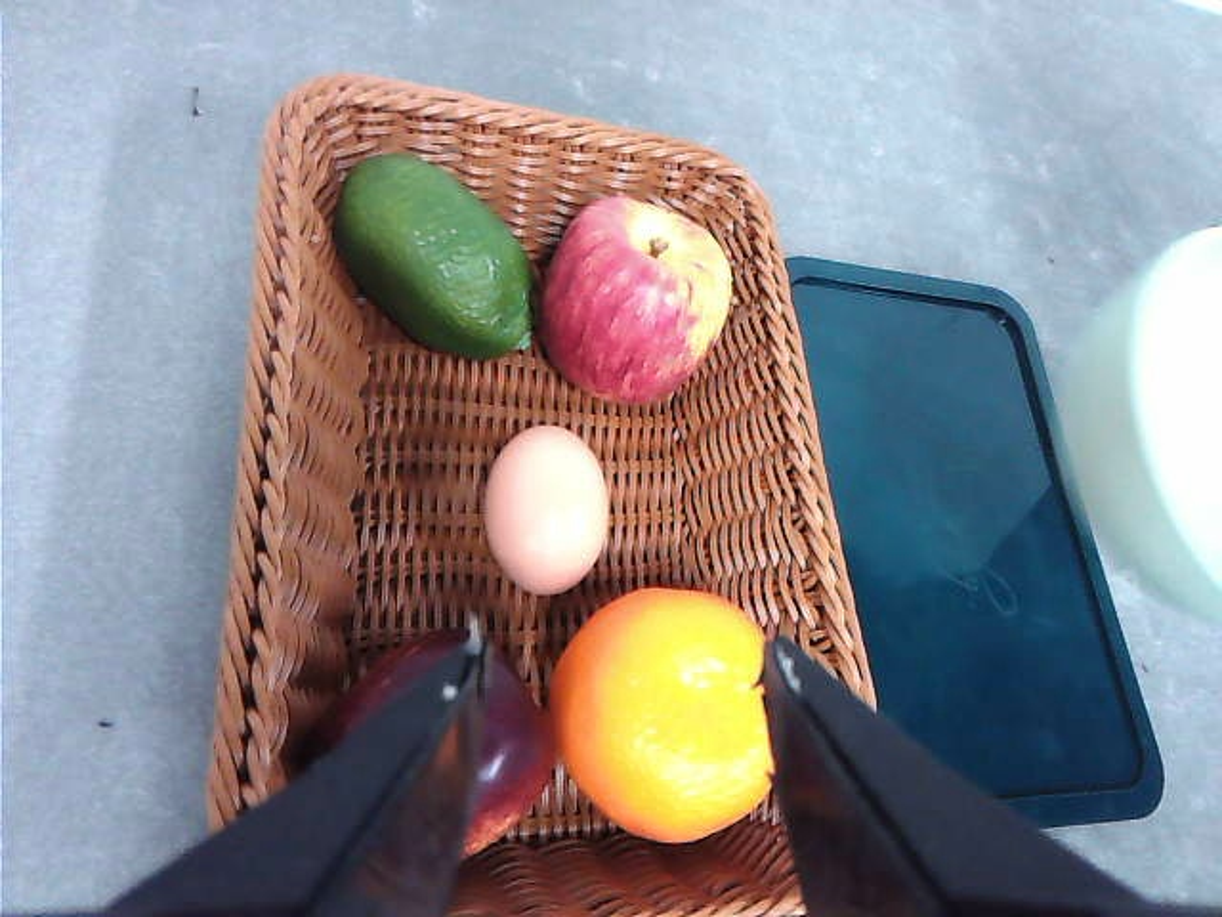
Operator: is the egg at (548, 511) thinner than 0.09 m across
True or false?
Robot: true
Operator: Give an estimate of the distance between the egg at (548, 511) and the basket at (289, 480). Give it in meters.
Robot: 0.081
